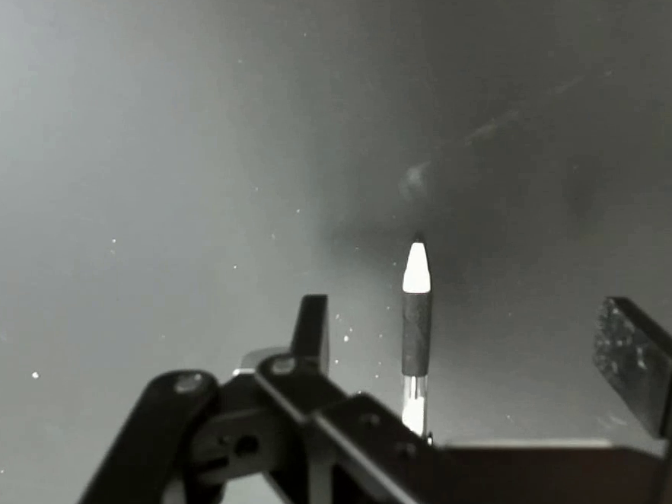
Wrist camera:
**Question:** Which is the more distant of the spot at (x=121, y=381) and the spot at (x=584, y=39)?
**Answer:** spot at (x=121, y=381)

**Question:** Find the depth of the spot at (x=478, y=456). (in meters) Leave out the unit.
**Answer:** 0.090

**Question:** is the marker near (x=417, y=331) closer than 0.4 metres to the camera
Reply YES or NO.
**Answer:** YES

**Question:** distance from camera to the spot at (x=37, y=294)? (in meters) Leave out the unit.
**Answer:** 0.256

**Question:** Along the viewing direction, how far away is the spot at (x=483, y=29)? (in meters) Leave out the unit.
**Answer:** 0.214

